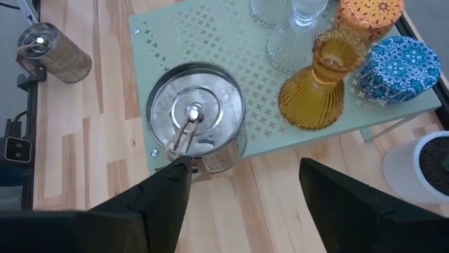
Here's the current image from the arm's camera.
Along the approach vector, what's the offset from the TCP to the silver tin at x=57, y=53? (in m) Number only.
0.320
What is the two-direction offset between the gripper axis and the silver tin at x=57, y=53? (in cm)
30.5 left / 3.8 up
